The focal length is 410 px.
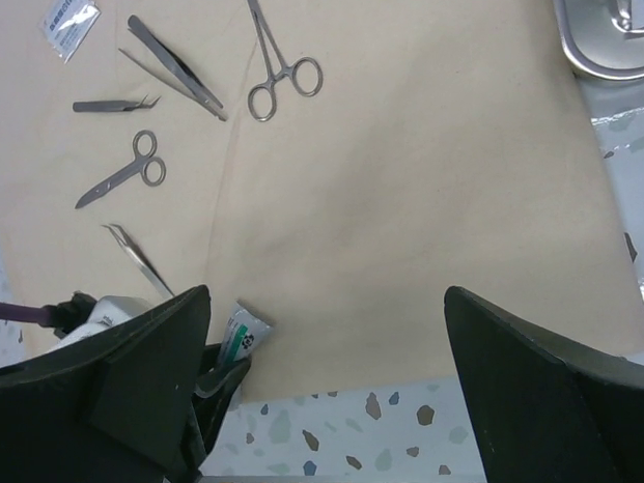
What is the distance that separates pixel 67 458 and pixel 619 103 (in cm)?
28.5

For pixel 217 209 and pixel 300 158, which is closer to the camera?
pixel 300 158

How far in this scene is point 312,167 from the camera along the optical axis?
0.308 meters

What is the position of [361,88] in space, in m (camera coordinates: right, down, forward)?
(0.028, -0.107, 0.287)

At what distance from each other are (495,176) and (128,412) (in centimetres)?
23.6

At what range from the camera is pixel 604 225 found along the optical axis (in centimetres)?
23.0

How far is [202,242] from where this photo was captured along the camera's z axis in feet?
1.183

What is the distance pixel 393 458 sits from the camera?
11.77 inches

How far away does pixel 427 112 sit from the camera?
268 millimetres

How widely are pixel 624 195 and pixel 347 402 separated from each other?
0.231 metres

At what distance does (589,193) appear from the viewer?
232 mm

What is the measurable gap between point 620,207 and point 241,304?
0.277 meters

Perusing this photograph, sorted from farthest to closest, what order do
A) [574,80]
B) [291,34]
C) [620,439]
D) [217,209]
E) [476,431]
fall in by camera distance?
[217,209] > [291,34] > [574,80] > [476,431] > [620,439]

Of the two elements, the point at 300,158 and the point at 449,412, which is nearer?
the point at 449,412

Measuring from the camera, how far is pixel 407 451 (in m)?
0.294

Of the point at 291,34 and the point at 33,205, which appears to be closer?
the point at 291,34

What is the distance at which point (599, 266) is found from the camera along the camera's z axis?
0.231 metres

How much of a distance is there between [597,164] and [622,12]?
8.2 centimetres

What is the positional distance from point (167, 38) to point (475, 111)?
0.273 m

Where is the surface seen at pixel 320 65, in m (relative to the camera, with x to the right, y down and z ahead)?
(-0.001, -0.129, 0.300)

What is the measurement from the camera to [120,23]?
0.385m

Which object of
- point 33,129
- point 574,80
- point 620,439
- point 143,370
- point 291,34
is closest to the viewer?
point 620,439

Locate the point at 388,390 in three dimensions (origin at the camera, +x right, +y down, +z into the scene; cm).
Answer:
(4.9, 11.0, 29.7)
